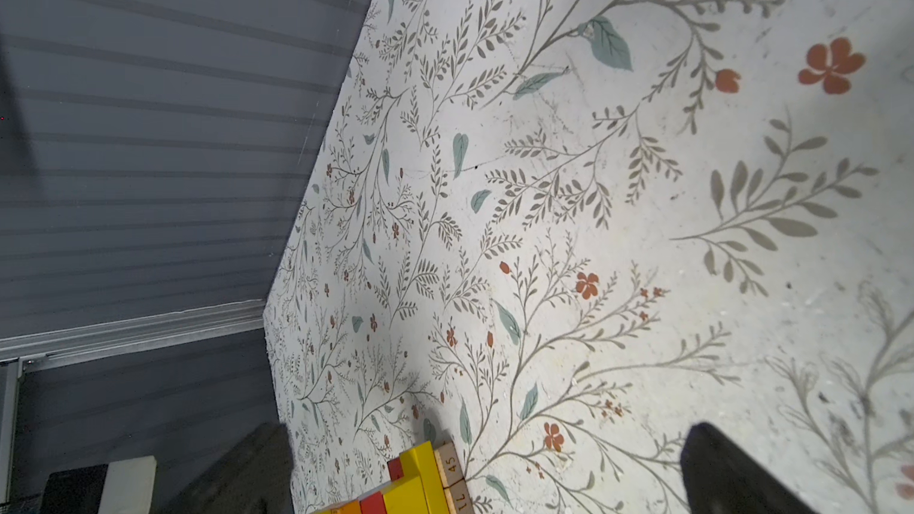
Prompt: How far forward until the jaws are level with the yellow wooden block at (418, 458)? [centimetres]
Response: 13.1

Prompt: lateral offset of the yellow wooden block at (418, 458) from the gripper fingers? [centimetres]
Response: left: 4.9

